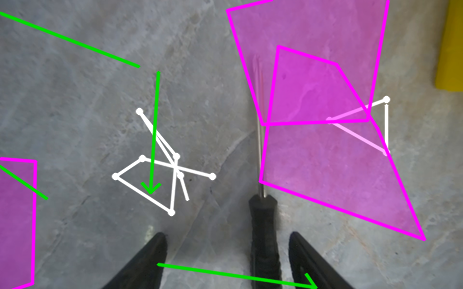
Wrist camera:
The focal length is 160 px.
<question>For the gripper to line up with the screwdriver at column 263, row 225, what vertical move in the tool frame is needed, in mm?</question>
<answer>Up by 9 mm.</answer>
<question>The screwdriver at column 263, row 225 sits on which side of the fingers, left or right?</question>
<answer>Right.</answer>
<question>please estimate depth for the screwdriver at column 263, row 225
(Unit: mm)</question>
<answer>About 92 mm.</answer>
